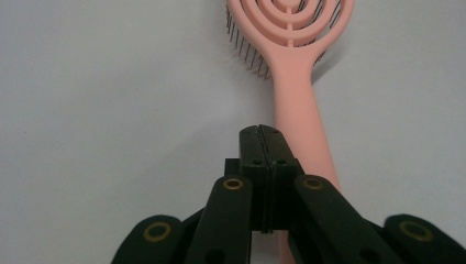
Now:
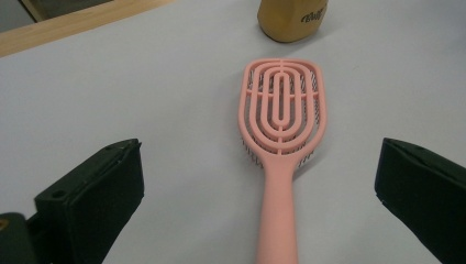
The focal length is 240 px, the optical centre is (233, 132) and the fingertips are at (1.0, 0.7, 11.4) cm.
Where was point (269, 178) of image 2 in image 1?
[281, 78]
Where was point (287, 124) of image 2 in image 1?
[297, 5]
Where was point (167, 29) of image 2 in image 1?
out of view
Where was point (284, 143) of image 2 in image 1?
[295, 31]
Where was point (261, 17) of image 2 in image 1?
out of view
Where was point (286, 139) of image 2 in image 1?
[297, 25]
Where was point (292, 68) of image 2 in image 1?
out of view
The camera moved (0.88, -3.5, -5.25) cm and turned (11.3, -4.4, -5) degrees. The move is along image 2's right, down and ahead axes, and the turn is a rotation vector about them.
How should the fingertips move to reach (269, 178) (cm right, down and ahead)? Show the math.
Match in image 1: (281, 78)
Lens distortion: small
With the camera's turn undone = (281, 78) rotated by (-11.3, 4.4, 5) degrees = (302, 131)
Parallax in y = 131 - 178 = -47 px
Pixels from centre = 131 - 132 = -1 px
Depth = (focal length × move down - pixels from centre × move ahead) / parallax = (240 × (-3.5) - (-1) × (-5.25)) / (-47) = (-840 - 5.25) / (-47) = -845.25 / (-47) = 18.0 cm
Right of the camera = (x - centre x) × depth / focal length = (269 - 233) × 18.0 / 240 = 2.7 cm
Down from the camera = (y - centre y) × depth / focal length = (178 - 132) × 18.0 / 240 = 3.5 cm
From the fingertips = (right, down, depth) - fingertips = (2.7, 3.5, 18.0) - (1.0, 0.7, 11.4) = (1.7, 2.8, 6.6) cm
Would closing now pinch that exact spot? no
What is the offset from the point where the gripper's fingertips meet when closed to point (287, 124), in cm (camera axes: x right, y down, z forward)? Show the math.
Match in image 1: (297, 5)
Lens distortion: small
With the camera's turn undone = (297, 5) rotated by (-11.3, 4.4, 5) degrees = (320, 65)
Parallax in y = 65 - 124 = -59 px
Pixels from centre = 65 - 132 = -67 px
Depth = (focal length × move down - pixels from centre × move ahead) / parallax = (240 × (-3.5) - (-67) × (-5.25)) / (-59) = (-840 - 351.75) / (-59) = -1191.75 / (-59) = 20.2 cm
Right of the camera = (x - centre x) × depth / focal length = (287 - 233) × 20.2 / 240 = 4.5 cm
Down from the camera = (y - centre y) × depth / focal length = (124 - 132) × 20.2 / 240 = -0.7 cm
From the fingertips = (right, down, depth) - fingertips = (4.5, -0.7, 20.2) - (1.0, 0.7, 11.4) = (3.5, -1.4, 8.8) cm
Would closing now pinch that exact spot? no
